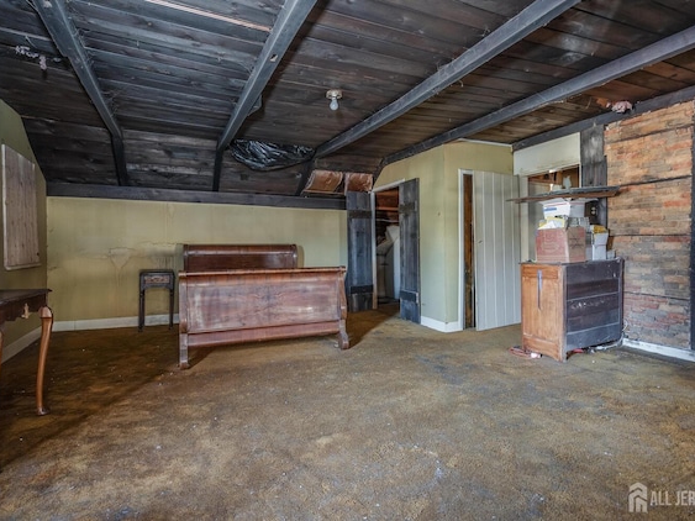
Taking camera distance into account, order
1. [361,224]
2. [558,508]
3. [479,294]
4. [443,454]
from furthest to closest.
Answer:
[361,224]
[479,294]
[443,454]
[558,508]

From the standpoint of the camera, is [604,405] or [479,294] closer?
[604,405]

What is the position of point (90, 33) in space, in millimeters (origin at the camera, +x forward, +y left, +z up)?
(2310, 1524, 1350)

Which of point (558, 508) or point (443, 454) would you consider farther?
point (443, 454)

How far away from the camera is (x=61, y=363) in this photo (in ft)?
11.2

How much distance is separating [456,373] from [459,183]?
2.43 meters

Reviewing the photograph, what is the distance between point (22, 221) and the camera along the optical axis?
3852 mm

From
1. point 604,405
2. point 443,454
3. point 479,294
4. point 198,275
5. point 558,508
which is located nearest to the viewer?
point 558,508

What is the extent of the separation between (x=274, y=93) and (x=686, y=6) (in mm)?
2760

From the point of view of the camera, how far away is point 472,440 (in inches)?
75.7

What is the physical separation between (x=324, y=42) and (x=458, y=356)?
2744mm

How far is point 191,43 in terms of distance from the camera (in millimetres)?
2415

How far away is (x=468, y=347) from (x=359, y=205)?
291cm

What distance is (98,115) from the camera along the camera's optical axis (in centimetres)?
383

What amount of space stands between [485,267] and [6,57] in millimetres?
4662

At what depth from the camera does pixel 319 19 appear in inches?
84.6

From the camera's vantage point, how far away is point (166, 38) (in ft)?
7.75

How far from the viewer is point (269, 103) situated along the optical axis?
11.2 ft

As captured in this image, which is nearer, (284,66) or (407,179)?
(284,66)

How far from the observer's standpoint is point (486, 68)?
2701 mm

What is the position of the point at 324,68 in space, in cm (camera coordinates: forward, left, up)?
(273, 16, 139)

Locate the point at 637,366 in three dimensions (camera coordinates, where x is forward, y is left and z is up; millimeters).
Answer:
(2978, -2390, -868)

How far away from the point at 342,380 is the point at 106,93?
303 cm
